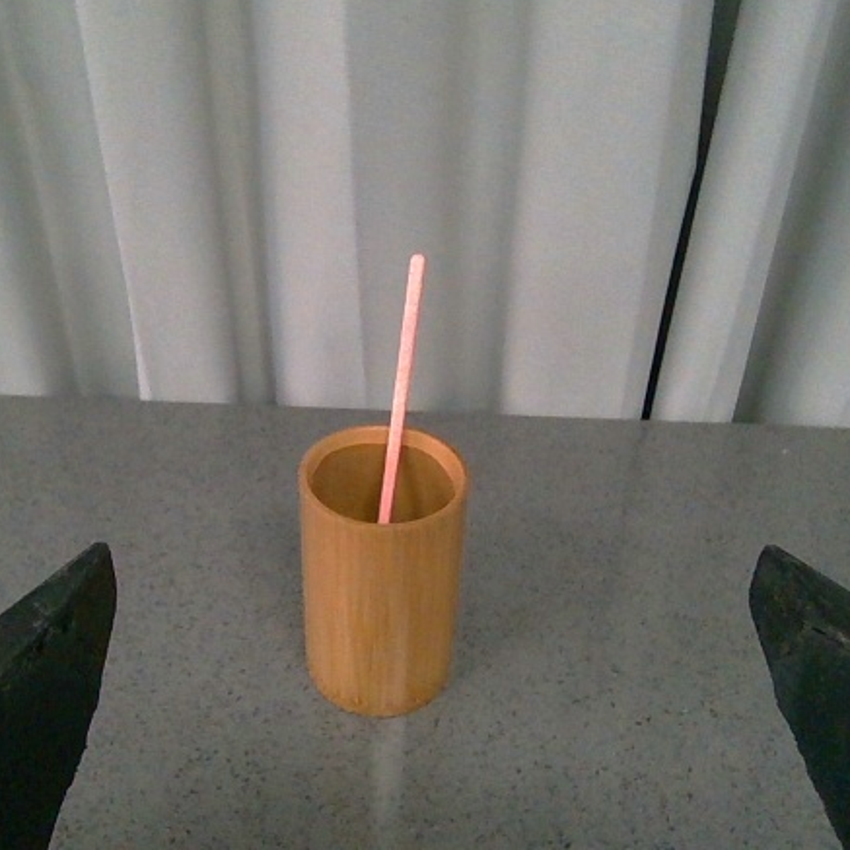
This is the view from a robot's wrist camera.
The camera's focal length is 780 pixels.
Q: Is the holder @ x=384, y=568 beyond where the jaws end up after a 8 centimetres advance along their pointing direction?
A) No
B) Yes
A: B
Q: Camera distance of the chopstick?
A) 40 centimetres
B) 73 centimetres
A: A
